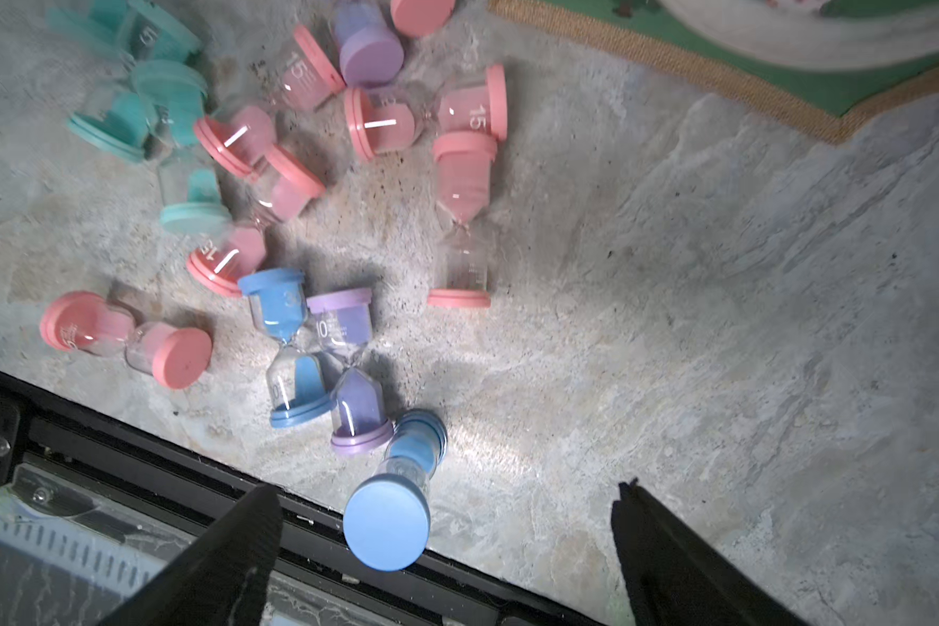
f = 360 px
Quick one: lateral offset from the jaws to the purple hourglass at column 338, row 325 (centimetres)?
left: 7.4 cm
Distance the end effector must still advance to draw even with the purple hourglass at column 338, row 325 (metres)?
0.155 m
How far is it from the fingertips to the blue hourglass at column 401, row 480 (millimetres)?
108 mm
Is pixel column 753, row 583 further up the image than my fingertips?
no
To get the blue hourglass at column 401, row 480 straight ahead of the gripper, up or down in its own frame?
down
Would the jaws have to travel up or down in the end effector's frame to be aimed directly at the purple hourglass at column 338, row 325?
down
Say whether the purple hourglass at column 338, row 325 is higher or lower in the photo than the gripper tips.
higher
